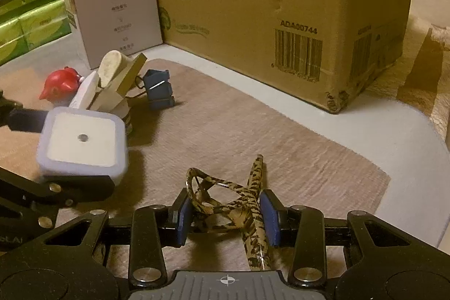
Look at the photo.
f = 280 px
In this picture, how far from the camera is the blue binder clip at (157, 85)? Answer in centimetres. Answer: Looks like 26.5 cm.
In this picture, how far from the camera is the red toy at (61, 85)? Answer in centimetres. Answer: Looks like 28.0 cm.
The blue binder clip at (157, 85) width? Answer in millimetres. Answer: Just about 26 mm.
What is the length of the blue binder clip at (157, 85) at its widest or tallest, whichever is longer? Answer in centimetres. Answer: Roughly 4.1 cm at its longest.
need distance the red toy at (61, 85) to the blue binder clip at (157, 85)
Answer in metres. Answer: About 0.127 m, straight-line.
